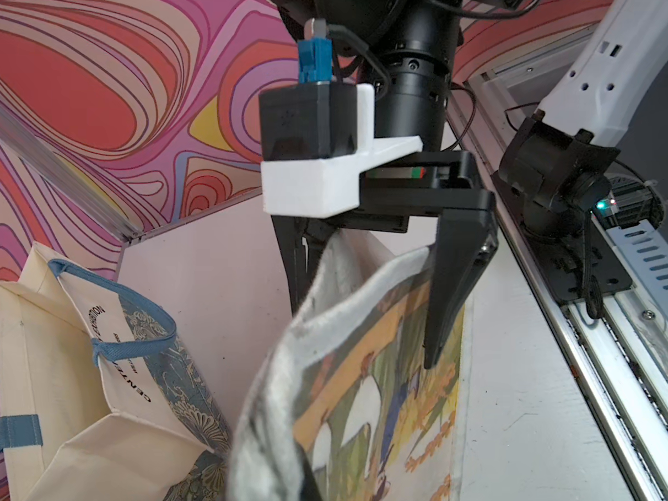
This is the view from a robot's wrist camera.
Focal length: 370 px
Which of the spot at pixel x=434, y=0 and the spot at pixel x=246, y=475 is the camera farther from?
the spot at pixel x=434, y=0
Which of the spot at pixel x=351, y=195 and the spot at pixel x=111, y=161 is the camera farther from?
the spot at pixel x=111, y=161
Which of the spot at pixel x=572, y=71 and the spot at pixel x=488, y=122 is the camera farther from?
the spot at pixel x=488, y=122
distance from camera to the spot at pixel x=484, y=33? (in inches)
approx. 25.8 inches
dist the spot at pixel x=111, y=161 to the spot at pixel x=351, y=195? (in inches)
approx. 28.6 inches
Measure the spot at pixel x=434, y=0 to the spot at pixel x=488, y=122, straight line. (in inches)
approx. 18.8 inches
